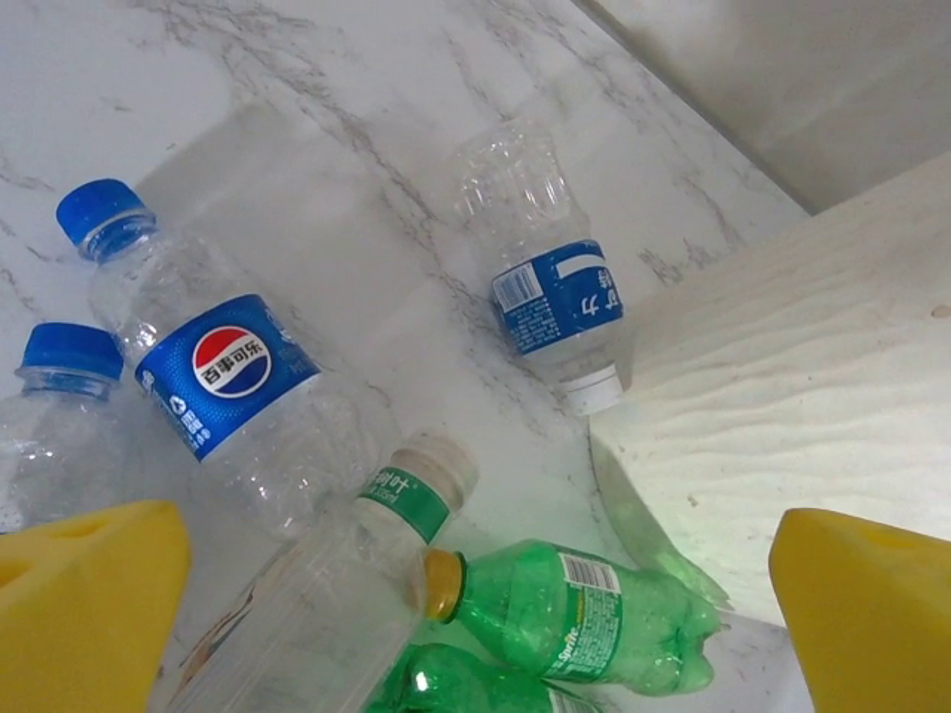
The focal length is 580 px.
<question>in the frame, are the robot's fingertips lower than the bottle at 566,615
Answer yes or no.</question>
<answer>No</answer>
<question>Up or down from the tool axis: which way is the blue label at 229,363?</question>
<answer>down</answer>
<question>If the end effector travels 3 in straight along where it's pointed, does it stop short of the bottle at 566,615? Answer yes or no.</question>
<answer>Yes</answer>
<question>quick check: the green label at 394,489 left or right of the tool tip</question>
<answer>left</answer>
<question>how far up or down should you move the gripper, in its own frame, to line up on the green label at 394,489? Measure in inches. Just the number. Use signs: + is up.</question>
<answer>-4.1</answer>
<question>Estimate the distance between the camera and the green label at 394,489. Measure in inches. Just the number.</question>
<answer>10.0</answer>
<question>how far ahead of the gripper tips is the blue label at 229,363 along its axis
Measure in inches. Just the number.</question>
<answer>4.3</answer>
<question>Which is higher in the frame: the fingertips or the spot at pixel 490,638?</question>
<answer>The fingertips</answer>
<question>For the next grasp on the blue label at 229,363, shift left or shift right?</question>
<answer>left</answer>
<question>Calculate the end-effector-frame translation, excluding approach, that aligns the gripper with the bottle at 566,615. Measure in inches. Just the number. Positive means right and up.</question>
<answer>[+1.5, -6.2]</answer>
